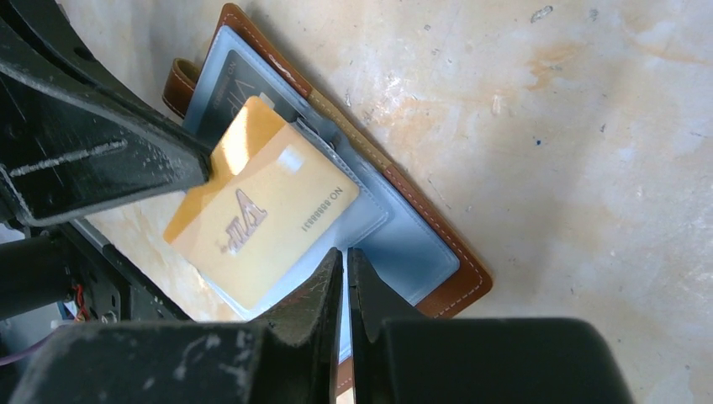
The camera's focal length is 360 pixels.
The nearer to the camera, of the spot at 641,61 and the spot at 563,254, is the spot at 641,61.
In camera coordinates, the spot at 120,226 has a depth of 28 cm.
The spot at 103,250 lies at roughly 31 cm from the camera.
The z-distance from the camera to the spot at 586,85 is 10 cm.
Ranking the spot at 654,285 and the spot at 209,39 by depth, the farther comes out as the spot at 209,39.
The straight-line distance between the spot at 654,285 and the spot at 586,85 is 6 cm.
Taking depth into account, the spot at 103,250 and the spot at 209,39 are 22 cm apart.
